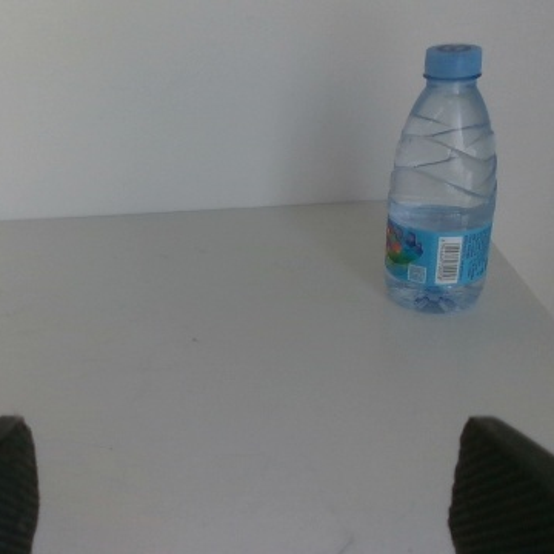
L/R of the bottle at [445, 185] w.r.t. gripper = right
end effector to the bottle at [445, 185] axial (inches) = 12.4
